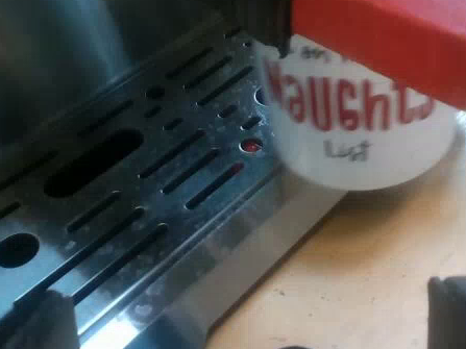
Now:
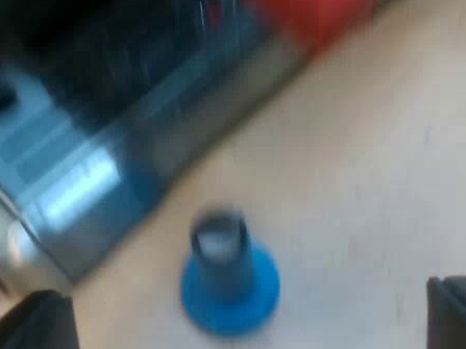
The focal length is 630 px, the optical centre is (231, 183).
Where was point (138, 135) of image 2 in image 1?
[181, 280]
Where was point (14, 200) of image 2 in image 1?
out of view
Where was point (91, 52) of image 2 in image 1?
[122, 194]
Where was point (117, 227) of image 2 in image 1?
out of view
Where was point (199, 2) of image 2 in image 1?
[236, 137]
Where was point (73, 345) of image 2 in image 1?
on the gripper
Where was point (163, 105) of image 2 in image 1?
[207, 244]
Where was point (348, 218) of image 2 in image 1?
out of view
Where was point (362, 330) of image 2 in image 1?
out of view
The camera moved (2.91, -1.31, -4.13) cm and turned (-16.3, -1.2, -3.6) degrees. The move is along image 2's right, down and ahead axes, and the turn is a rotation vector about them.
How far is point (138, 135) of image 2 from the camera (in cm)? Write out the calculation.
Same point in image 1: (181, 280)
Lens distortion: small
Corrected for the turn = (181, 280) rotated by (16.3, 1.2, 3.6) degrees = (194, 97)
Parallax in x = 194 - 138 = 56 px
Pixels from centre = 194 - 231 = -37 px
Depth = (focal length * move right - pixels from centre * move ahead) / parallax = (630 * 2.91 - (-37) * (-4.13)) / 56 = (1833.3 - 152.81) / 56 = 1680.49 / 56 = 30.0 cm
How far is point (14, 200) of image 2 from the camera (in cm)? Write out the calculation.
Same point in image 1: out of view, so can't triangulate
Depth by eye: about 28.5 cm
